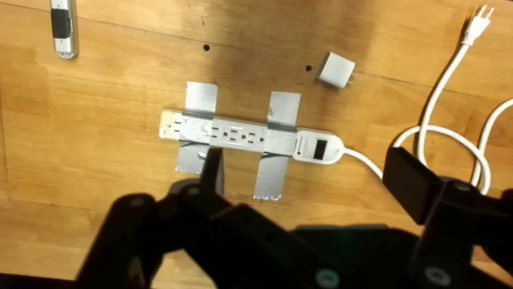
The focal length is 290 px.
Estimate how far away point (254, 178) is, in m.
0.502
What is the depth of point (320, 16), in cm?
43.6
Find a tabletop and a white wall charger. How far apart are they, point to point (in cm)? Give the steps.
Tabletop: pixel (108, 92), depth ≈ 45.7 cm
White wall charger: pixel (336, 71), depth ≈ 43.6 cm
Gap across the image ≈ 34.9 cm
Depth gap = 45.7 − 43.6 = 2.1 cm
Total distance = √(gap across the image² + depth gap²) = √(34.9² + 2.1²) = 35.0 cm
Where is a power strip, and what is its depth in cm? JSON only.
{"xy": [241, 135], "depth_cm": 45.3}
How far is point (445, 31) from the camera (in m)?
0.448
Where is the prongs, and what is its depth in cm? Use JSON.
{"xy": [353, 74], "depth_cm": 45.8}
